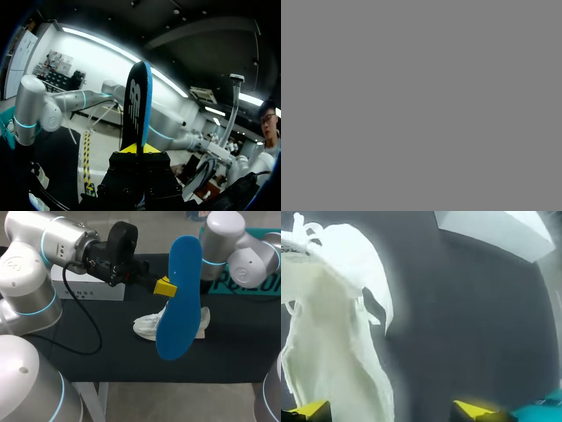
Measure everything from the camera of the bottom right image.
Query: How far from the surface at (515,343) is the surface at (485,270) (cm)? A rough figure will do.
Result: 15
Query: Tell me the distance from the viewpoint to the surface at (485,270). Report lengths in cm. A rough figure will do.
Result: 30
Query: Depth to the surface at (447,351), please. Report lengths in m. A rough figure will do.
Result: 0.23
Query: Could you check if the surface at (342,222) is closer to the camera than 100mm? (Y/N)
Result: N.
